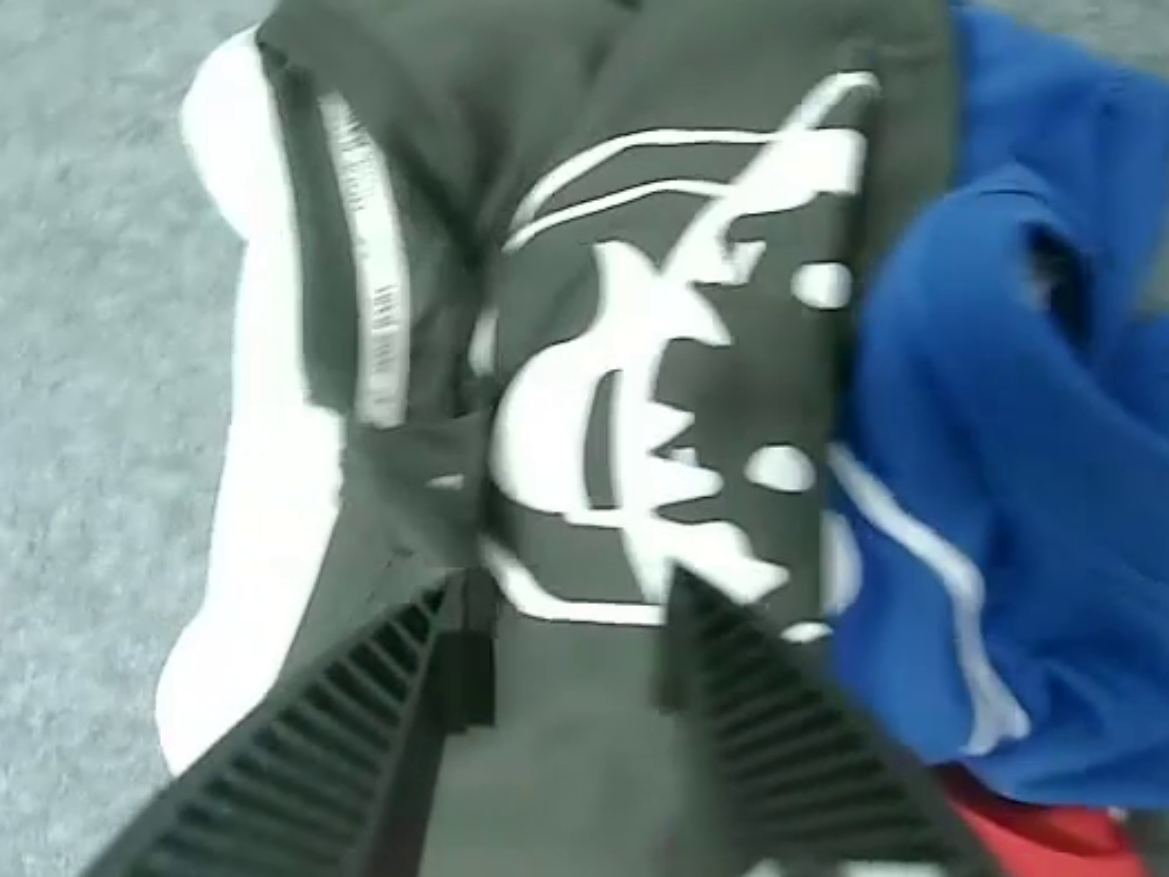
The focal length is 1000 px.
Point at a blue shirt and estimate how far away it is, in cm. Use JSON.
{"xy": [1045, 493], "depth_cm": 17.9}
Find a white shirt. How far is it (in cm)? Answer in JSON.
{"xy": [263, 493], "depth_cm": 24.5}
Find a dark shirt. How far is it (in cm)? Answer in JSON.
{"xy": [731, 290], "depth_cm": 20.9}
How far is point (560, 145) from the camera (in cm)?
23.5
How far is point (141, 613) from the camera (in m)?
0.288
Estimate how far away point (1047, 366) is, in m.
0.175
